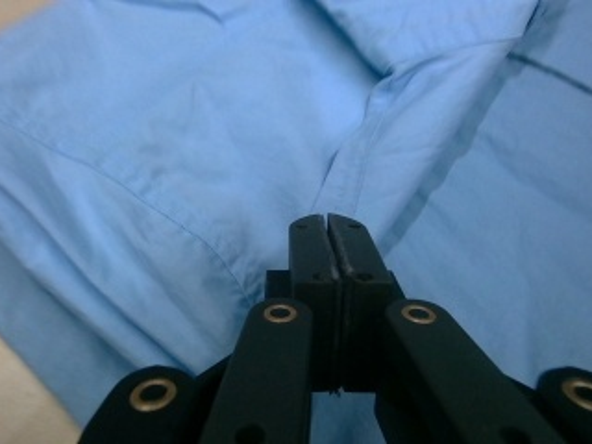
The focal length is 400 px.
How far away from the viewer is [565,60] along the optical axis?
0.813ft

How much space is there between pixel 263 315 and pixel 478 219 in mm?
150

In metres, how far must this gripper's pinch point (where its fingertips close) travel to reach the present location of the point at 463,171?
0.12

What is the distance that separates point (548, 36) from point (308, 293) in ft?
0.88

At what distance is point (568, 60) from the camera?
0.25 metres

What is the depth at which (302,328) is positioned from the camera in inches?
2.72

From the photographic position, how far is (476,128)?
218 millimetres

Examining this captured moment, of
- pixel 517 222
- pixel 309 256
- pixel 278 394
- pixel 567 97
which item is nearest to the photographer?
pixel 278 394

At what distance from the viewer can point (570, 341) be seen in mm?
165

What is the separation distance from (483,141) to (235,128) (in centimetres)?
13.2

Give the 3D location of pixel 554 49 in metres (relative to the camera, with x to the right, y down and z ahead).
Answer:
(0.160, -0.108, 0.251)

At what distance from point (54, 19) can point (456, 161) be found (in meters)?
0.21

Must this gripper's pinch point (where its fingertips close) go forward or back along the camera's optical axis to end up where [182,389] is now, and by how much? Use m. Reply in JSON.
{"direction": "back", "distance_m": 0.056}

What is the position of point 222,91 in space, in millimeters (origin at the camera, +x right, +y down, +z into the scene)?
(-36, -65, 199)

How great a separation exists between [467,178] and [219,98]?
13.0 centimetres

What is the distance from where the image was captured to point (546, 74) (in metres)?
0.24

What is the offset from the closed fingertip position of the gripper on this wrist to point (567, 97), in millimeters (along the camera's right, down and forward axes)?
(150, -80, 121)

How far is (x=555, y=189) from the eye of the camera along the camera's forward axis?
20.5 centimetres

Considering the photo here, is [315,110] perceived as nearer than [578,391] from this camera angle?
No

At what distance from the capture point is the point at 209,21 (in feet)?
0.69

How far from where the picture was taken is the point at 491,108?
0.23 m

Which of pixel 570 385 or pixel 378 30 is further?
pixel 378 30

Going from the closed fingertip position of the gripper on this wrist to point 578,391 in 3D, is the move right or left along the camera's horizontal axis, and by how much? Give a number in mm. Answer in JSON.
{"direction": "right", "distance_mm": 33}

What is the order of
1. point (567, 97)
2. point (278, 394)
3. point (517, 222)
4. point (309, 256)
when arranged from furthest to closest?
1. point (567, 97)
2. point (517, 222)
3. point (309, 256)
4. point (278, 394)

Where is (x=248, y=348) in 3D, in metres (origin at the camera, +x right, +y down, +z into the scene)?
(-0.008, 0.020, 0.063)

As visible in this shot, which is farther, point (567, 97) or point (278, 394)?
point (567, 97)
